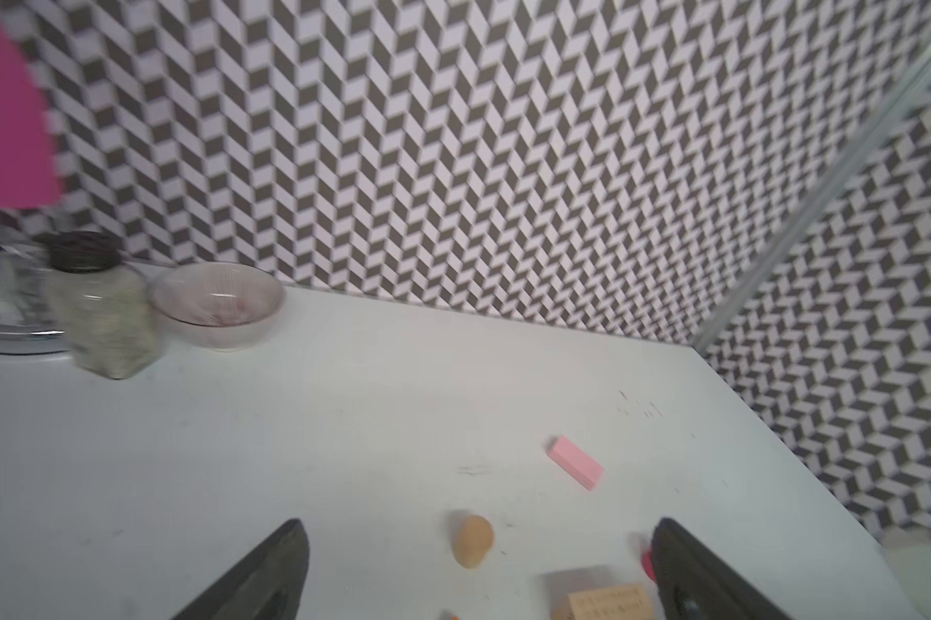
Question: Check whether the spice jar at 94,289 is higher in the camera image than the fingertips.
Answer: yes

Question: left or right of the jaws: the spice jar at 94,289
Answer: left

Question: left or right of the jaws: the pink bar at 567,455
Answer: right

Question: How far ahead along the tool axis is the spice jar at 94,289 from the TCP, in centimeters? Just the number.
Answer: 20.7

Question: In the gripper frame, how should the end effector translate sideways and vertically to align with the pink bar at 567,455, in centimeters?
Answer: right 11.8 and down 21.6

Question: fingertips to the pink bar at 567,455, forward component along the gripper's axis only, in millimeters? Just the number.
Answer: 254

